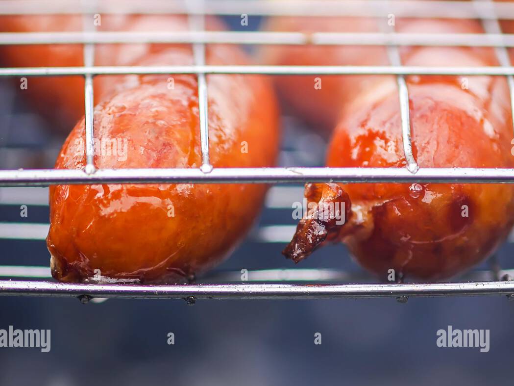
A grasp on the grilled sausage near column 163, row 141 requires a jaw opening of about 0.035 metres.
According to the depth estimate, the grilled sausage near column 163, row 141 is 0.124 metres from the camera.
